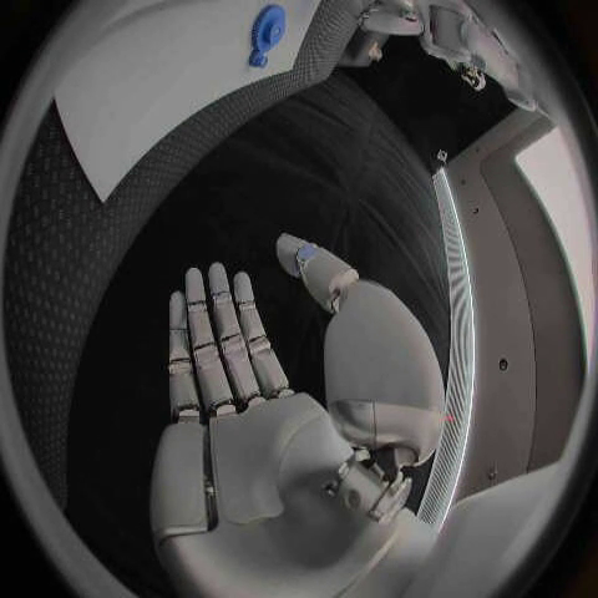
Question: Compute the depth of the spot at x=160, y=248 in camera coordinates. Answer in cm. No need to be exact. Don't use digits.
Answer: eighteen centimetres

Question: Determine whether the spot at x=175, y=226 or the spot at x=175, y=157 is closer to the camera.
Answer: the spot at x=175, y=157

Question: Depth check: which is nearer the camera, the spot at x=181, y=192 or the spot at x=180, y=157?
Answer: the spot at x=180, y=157

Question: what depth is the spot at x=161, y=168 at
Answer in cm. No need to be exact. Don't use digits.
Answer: fourteen centimetres

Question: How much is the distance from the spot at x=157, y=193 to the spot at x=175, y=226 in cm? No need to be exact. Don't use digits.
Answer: five centimetres

